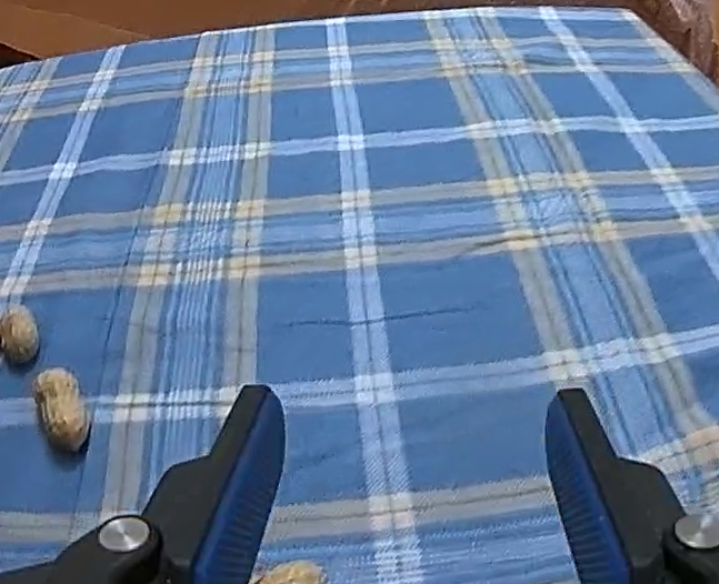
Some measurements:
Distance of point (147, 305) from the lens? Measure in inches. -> 10.3 inches.
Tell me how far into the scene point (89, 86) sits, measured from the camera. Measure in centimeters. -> 39.4 centimeters.
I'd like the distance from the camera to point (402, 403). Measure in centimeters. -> 22.6 centimeters.
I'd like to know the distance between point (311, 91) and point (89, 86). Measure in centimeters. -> 14.7 centimeters.
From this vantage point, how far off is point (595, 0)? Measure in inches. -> 30.2 inches.
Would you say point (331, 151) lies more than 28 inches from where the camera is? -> Nope.
